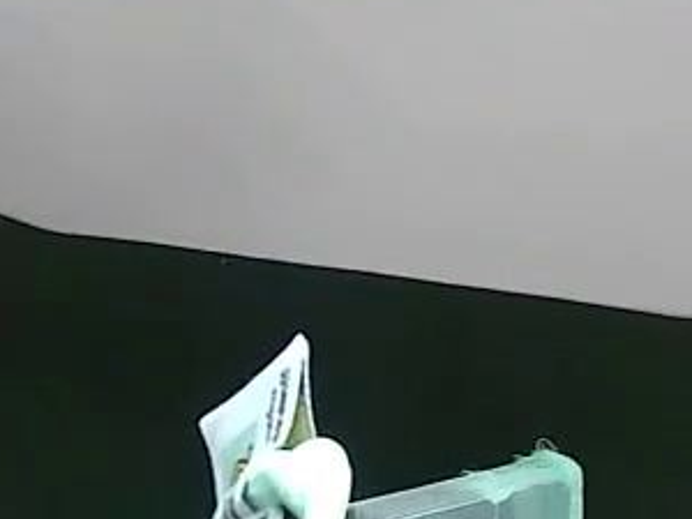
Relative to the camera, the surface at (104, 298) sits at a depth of 589 mm.
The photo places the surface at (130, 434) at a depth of 514 mm.
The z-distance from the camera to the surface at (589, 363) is 539 mm.
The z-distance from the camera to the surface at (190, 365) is 549 mm.
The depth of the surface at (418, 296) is 582 mm.
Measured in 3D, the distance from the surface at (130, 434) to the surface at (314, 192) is 162 mm.
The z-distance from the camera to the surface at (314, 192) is 570 mm.
